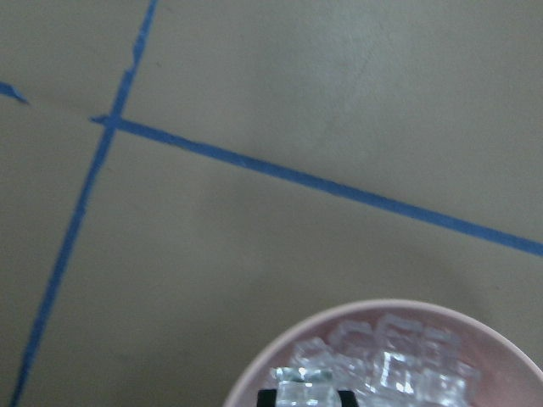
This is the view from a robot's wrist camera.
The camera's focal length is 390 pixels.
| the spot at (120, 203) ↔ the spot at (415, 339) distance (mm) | 240 |
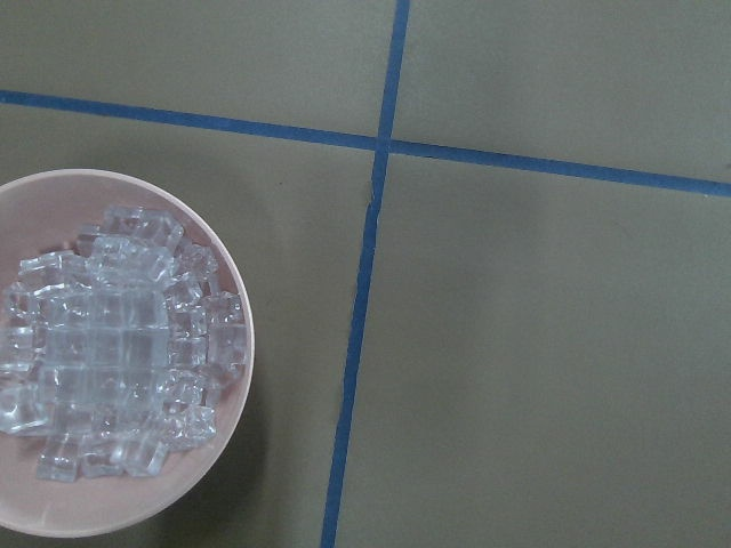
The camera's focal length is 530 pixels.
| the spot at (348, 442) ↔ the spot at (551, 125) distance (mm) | 279 |
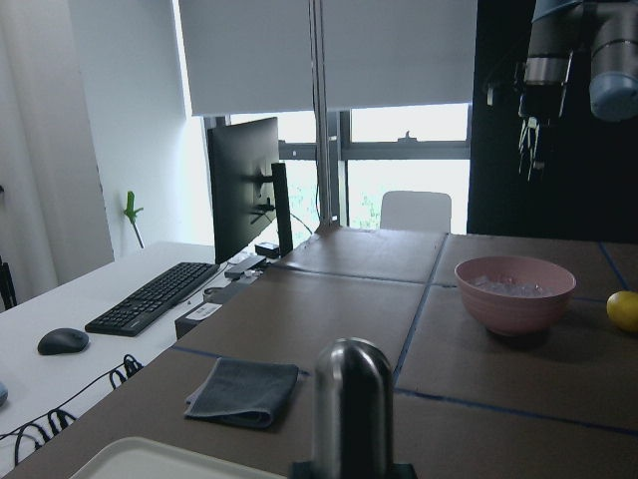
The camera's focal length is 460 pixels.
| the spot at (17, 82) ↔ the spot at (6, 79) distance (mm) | 49 |
